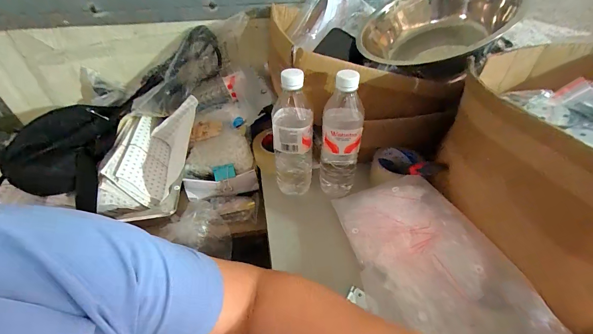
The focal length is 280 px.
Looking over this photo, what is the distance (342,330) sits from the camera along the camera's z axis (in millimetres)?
276

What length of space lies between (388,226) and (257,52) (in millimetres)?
457

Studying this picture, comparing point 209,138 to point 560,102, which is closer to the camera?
point 560,102

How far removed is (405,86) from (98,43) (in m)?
0.680

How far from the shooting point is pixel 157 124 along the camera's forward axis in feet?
2.043

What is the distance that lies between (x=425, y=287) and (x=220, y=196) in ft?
1.378

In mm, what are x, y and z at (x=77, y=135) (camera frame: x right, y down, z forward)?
(-407, -59, 518)

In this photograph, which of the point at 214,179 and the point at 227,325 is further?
the point at 214,179

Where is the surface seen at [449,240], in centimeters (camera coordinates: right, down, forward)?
(21.6, 10.3, 39.3)

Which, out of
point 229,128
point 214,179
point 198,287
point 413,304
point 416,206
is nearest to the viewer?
point 198,287

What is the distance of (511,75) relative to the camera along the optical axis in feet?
1.471

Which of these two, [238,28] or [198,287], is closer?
[198,287]

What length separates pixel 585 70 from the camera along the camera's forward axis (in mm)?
435

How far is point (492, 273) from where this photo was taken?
13.70 inches

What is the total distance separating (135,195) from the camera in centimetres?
51.9

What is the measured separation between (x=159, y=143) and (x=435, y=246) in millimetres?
601

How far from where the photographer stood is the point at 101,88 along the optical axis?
657 mm

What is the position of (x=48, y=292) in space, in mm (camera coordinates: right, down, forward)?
(-149, 75, 167)

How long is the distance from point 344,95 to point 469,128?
0.562ft

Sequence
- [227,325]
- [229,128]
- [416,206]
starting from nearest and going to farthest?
1. [227,325]
2. [416,206]
3. [229,128]

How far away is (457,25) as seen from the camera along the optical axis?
1.648 feet

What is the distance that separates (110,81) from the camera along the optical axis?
2.229 feet

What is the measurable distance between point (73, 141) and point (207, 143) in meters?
0.235
